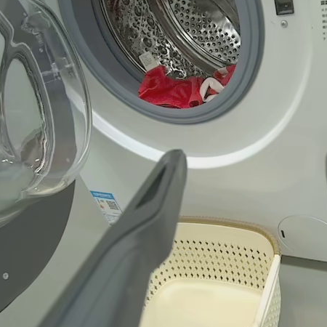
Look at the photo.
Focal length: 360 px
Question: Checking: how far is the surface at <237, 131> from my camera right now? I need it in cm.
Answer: In this image, the depth of the surface at <237, 131> is roughly 52.7 cm.

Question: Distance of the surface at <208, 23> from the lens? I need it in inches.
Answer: The surface at <208, 23> appears at a camera distance of 30.0 in.

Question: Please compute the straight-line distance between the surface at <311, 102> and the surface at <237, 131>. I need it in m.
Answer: The straight-line distance between the surface at <311, 102> and the surface at <237, 131> is 0.133 m.

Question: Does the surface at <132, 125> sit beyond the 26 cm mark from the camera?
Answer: yes

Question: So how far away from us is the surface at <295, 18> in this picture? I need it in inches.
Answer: From where the picture was taken, the surface at <295, 18> is about 15.3 in away.

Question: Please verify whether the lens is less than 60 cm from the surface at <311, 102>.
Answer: yes

